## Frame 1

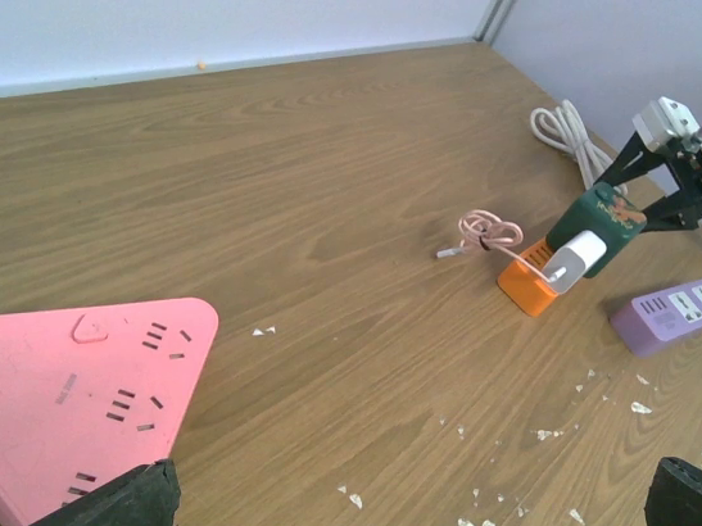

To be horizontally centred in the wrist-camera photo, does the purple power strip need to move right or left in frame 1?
Left.
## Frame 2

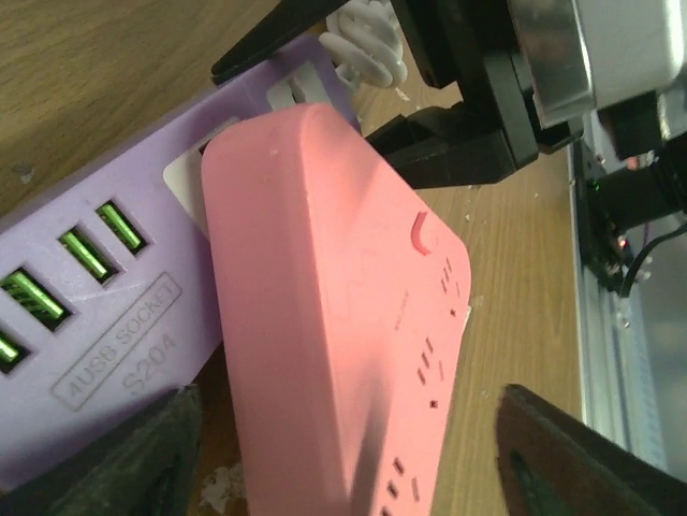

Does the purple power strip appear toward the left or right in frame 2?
Left.
